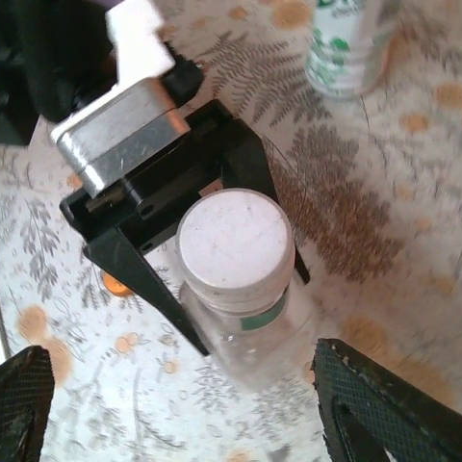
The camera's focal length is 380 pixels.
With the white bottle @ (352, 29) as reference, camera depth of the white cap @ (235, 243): closer.
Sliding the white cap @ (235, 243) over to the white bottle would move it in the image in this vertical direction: up.
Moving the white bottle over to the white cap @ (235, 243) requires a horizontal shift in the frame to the left.
